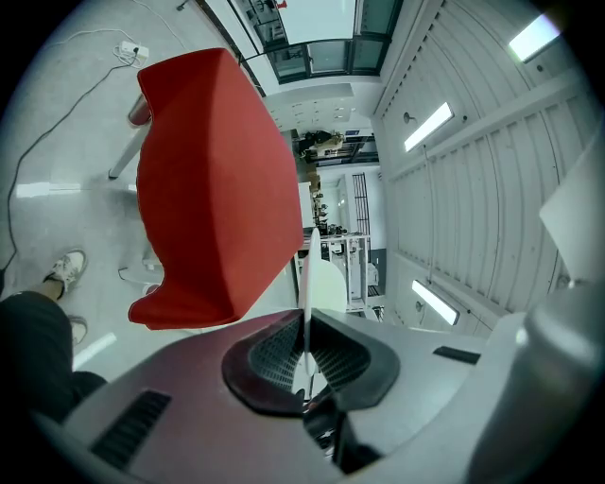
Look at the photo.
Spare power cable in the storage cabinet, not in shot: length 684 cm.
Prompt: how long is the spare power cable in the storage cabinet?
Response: The spare power cable is 684 cm long.

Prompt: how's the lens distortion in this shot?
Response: strong fisheye, dark corners

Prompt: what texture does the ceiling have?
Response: ribbed, parallel lines

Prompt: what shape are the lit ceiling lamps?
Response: They're long, narrow rectangles.

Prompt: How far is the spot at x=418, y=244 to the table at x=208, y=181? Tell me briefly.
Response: It comes to 319 cm.

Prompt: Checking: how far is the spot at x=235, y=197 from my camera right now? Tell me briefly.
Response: I'd say 22 cm.

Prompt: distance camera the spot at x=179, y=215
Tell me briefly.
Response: 19 cm from the camera.

